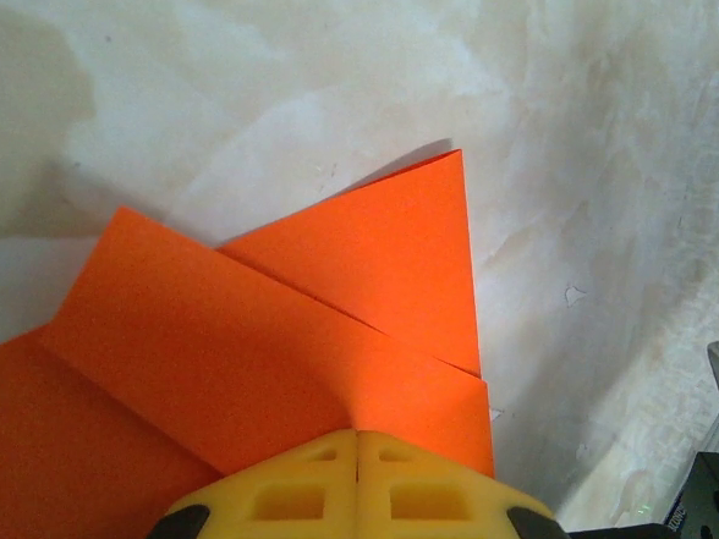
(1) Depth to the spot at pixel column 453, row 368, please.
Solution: I'd say 11.3 centimetres.
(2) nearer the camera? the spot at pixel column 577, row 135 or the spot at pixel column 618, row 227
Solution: The spot at pixel column 577, row 135 is closer to the camera.
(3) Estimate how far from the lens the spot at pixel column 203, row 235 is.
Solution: Its depth is about 6.6 centimetres.
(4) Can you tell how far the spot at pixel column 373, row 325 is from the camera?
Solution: 9.2 centimetres or so.
